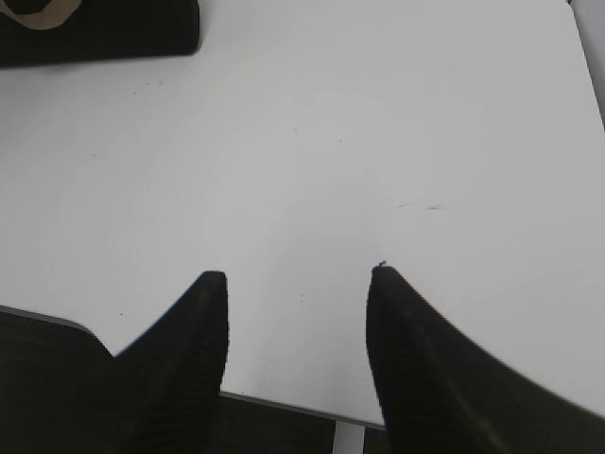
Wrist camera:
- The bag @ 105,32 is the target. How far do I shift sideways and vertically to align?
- Left by 0.173 metres, up by 0.043 metres
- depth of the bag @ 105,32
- About 0.432 metres
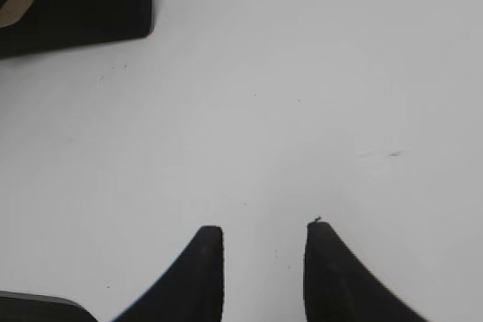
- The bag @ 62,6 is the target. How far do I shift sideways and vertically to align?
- Left by 0.189 metres, up by 0.038 metres
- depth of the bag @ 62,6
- About 0.425 metres
